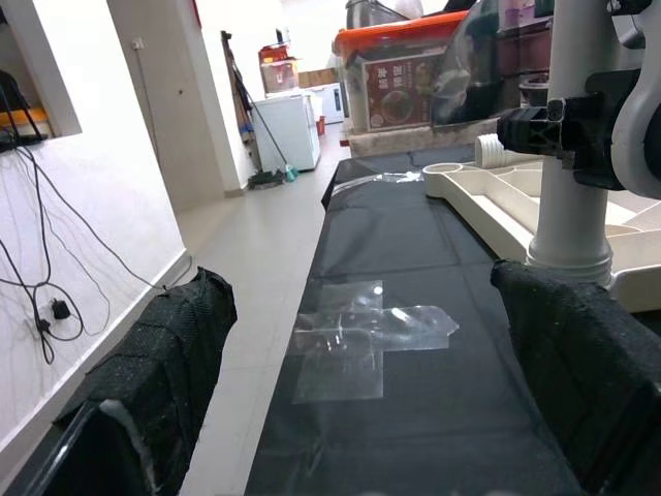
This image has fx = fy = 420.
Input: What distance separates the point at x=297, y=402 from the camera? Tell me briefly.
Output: About 24.7 cm from the camera.
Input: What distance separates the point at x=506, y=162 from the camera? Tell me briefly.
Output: About 50.9 cm from the camera.
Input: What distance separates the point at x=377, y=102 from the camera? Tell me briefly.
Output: About 114.5 cm from the camera.
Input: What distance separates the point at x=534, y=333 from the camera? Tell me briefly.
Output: About 8.4 cm from the camera.
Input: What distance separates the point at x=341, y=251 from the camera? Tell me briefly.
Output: About 44.0 cm from the camera.
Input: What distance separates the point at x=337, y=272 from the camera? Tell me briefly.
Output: About 39.8 cm from the camera.
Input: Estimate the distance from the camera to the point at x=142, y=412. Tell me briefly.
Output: Approximately 6.1 cm.
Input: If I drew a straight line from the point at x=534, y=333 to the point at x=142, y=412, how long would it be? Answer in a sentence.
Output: That's roughly 7.4 cm.
